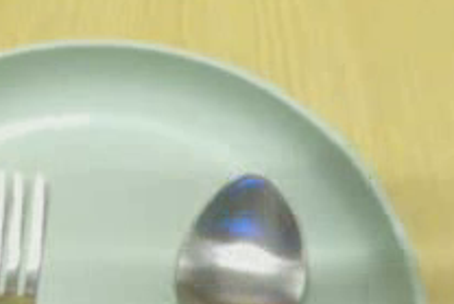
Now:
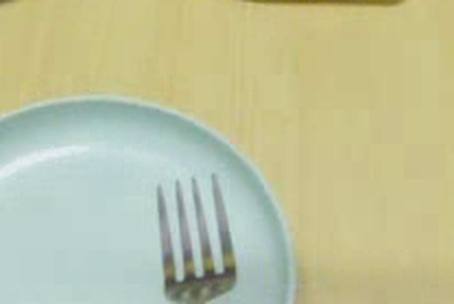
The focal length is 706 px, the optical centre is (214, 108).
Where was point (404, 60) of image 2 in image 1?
out of view
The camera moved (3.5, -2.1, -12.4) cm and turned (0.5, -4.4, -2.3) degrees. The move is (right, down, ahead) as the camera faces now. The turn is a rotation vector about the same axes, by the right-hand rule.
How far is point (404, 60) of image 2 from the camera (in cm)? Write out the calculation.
Same point in image 1: out of view, so can't triangulate
Depth ~ 41.2 cm
